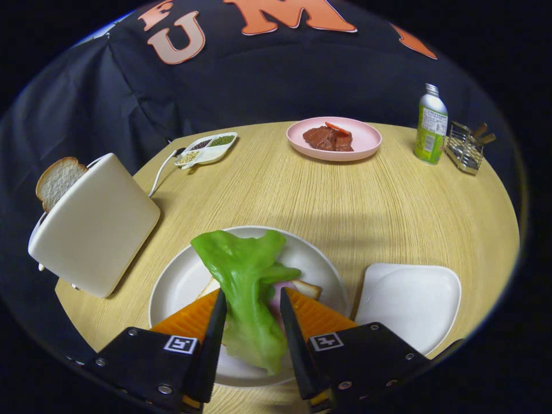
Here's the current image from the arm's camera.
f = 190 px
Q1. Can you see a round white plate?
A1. yes

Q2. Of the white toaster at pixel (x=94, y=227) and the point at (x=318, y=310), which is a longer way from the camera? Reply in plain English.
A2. The white toaster at pixel (x=94, y=227), I'd say.

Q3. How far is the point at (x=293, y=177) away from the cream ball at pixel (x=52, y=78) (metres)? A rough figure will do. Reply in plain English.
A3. I don't see a cream ball.

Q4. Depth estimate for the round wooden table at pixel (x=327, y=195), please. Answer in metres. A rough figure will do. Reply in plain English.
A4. The depth is 0.27 m.

